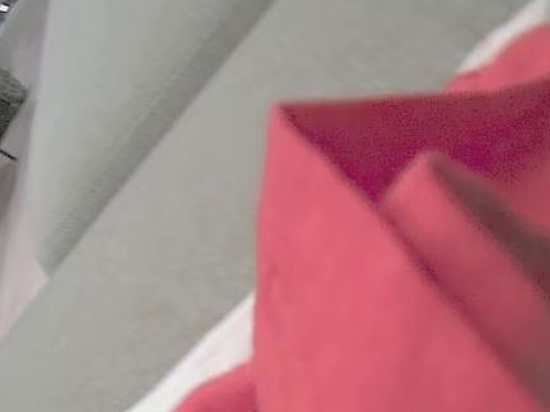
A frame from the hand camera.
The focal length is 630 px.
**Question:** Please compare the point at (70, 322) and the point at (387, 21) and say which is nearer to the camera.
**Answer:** point at (387, 21)

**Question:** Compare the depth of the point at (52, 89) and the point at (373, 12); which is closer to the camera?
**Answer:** point at (373, 12)

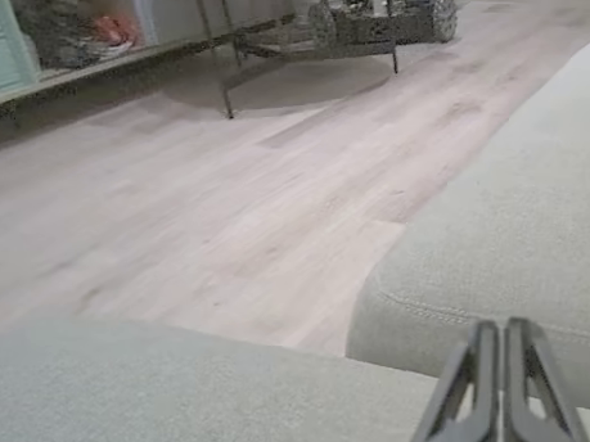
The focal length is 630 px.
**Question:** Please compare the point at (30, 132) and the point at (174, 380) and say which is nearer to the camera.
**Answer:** point at (174, 380)

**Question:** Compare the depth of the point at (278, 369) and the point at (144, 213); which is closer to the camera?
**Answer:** point at (278, 369)

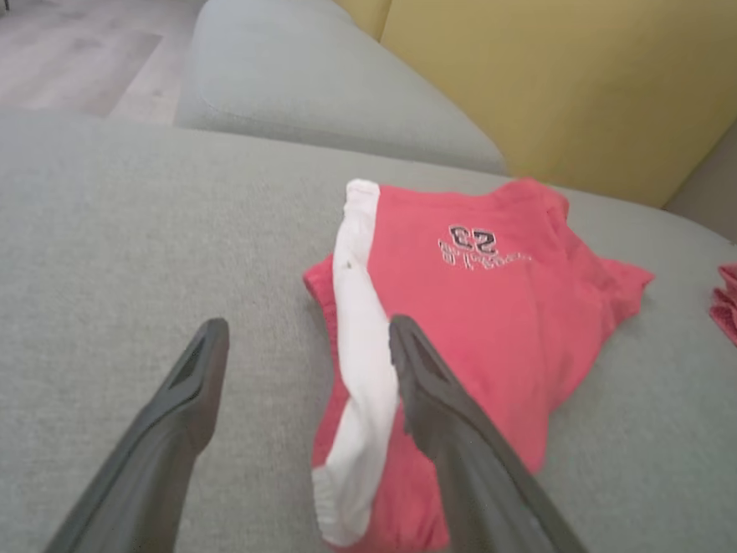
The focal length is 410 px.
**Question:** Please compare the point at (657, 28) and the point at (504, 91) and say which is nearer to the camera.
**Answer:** point at (657, 28)

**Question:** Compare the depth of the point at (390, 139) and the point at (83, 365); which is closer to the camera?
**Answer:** point at (83, 365)

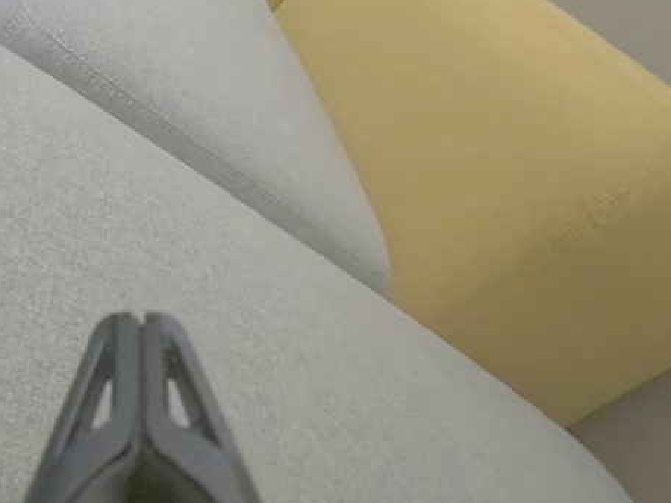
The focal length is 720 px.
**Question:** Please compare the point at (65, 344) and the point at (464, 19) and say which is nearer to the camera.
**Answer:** point at (65, 344)

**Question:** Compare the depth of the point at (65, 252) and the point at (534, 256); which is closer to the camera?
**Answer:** point at (65, 252)

